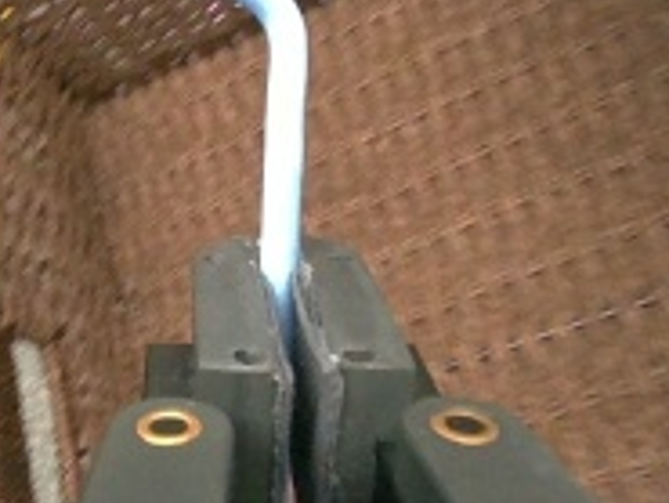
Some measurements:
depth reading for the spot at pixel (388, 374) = 7.8 cm
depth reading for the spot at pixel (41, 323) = 27.6 cm
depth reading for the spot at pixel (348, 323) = 8.5 cm
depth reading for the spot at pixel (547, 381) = 30.0 cm
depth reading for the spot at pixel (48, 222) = 30.4 cm
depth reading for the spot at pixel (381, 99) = 34.8 cm
